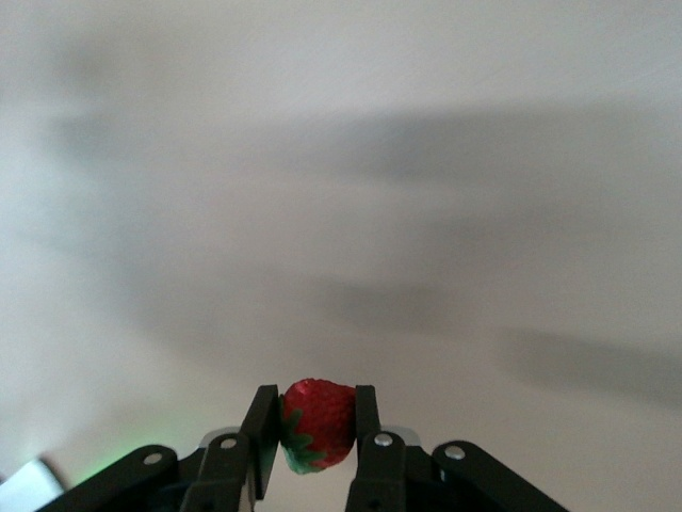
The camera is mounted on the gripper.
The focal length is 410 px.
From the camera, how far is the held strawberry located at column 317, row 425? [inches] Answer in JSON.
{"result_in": 5.5}
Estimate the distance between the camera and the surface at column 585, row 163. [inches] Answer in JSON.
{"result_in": 7.1}
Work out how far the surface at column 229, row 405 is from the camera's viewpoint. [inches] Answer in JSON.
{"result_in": 14.9}
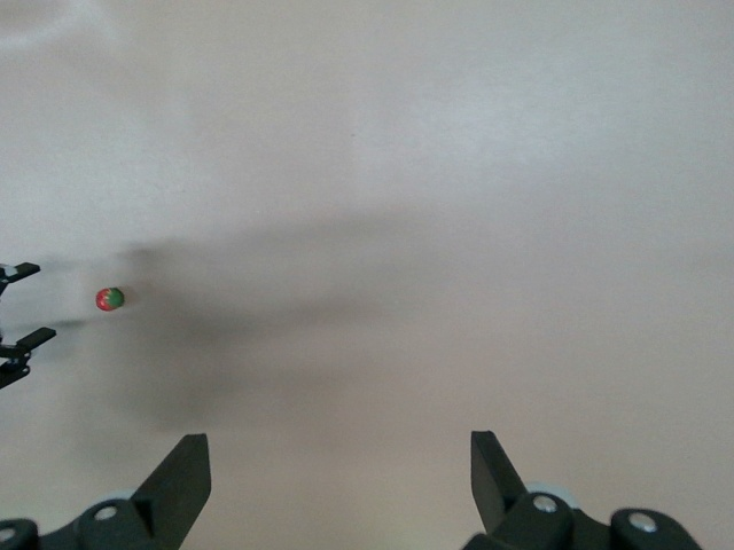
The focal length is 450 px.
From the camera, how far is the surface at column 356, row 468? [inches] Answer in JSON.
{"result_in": 25.5}
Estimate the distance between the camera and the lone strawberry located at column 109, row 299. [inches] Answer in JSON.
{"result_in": 23.5}
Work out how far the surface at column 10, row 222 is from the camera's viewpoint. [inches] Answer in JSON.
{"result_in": 24.3}
